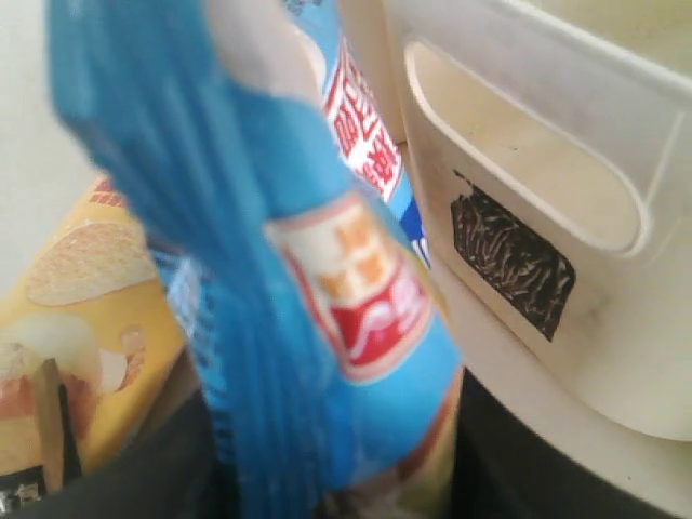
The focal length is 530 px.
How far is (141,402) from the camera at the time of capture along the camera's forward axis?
0.631 feet

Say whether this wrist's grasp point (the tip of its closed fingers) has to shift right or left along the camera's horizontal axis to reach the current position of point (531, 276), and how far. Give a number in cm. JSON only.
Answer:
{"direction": "right", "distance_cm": 5.8}

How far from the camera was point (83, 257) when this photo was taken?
0.638 feet

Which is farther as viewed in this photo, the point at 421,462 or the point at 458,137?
the point at 458,137

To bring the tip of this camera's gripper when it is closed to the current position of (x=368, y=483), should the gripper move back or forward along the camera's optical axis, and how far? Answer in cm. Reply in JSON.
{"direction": "back", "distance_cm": 5.4}

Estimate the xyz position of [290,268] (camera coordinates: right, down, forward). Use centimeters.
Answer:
(-0.6, 0.3, 5.7)

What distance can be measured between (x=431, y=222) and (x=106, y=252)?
0.409ft

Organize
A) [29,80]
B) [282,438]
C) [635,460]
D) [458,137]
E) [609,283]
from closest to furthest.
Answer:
[282,438], [609,283], [458,137], [635,460], [29,80]

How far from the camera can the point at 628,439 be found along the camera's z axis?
18.5 cm

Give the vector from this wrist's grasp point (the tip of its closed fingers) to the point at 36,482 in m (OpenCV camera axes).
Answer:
(-0.074, 0.028, 0.010)

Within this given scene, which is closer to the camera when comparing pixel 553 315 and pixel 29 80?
pixel 553 315

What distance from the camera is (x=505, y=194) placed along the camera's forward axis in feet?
0.491

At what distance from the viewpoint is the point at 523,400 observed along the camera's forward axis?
0.199 meters

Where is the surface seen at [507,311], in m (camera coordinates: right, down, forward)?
(0.061, 0.028, 0.199)

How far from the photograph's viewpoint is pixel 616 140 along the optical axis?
97 millimetres

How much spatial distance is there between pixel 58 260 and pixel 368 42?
0.151m

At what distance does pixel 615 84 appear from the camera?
0.298 feet

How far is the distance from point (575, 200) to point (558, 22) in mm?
167

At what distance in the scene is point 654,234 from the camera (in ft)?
0.344

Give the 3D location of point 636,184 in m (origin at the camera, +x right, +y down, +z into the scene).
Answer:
(0.054, -0.010, 0.099)

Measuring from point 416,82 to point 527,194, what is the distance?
50 millimetres

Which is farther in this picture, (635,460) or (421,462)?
(635,460)

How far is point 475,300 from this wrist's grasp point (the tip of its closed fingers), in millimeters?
122

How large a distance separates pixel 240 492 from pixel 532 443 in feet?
0.138

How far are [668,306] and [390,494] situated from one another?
0.278 ft

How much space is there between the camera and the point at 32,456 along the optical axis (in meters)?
0.129

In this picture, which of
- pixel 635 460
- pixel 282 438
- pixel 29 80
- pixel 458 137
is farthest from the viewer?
pixel 29 80
